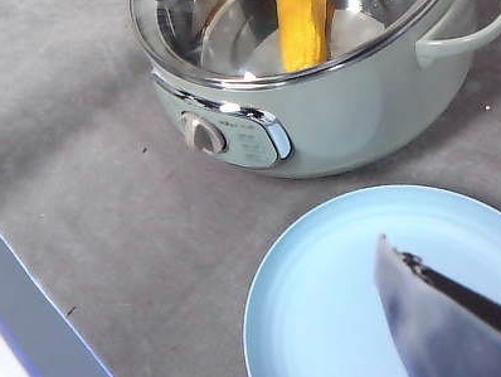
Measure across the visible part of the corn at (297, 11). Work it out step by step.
True span ≈ 4.5 cm
Edge pixels: (277, 13), (330, 9)
Apparent span = √((330 − 277)² + (13 − 9)²) = 53 px
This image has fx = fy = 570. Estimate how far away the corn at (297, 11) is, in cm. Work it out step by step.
Distance = focal length × true span ÷ apparent span = 570 × 4.5 ÷ 53 = 48.4 cm
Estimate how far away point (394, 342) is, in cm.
11.6
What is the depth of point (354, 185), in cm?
43.9
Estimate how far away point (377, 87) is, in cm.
35.2
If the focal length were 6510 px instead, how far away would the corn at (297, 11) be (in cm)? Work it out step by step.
Distance = focal length × true span ÷ apparent span = 6510 × 4.5 ÷ 53 = 552.7 cm
